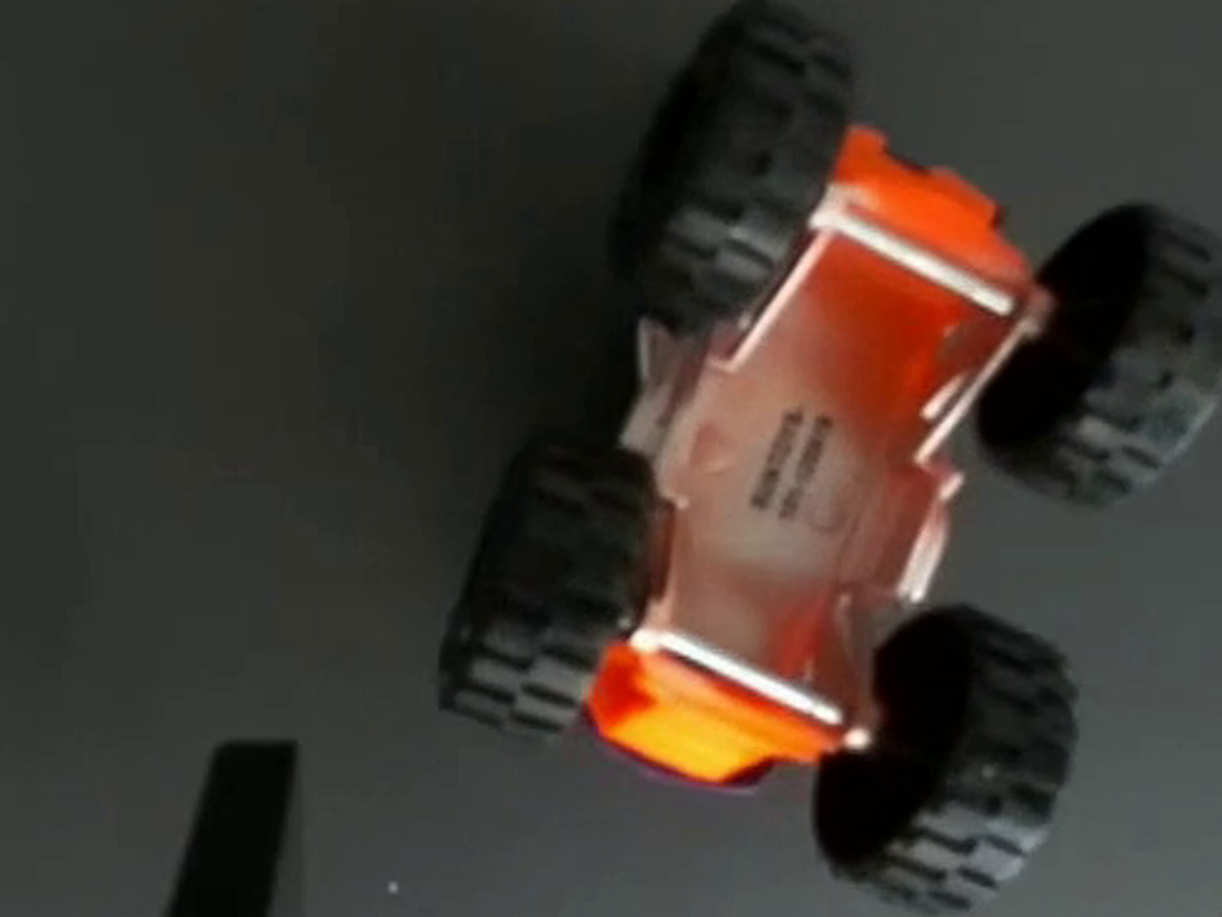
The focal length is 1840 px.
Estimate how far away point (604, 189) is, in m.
0.196
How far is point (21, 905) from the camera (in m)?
0.187
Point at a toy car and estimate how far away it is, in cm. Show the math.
Location: (709, 544)
Edge pixels: (722, 783), (968, 185)
Apparent size = √((968 − 722)² + (783 − 185)²) = 647 px
True size ≈ 5.9 cm
Depth = focal length × true size / apparent size = 1840 × 5.9 / 647 = 16.8 cm
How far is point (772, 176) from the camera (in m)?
0.150
